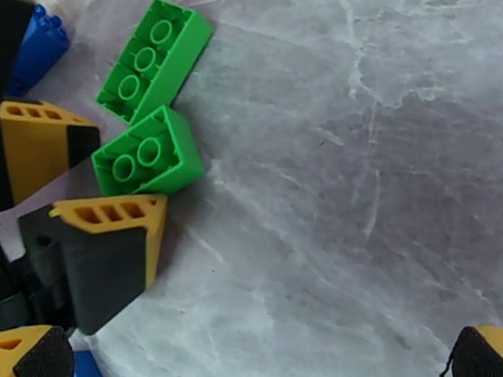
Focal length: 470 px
i wonder if the square green brick seen at (x=155, y=157) is wider than 5 cm
No.
Next: the small blue brick seen at (x=46, y=42) or the square green brick seen at (x=155, y=157), which is closer to the camera?
The square green brick.
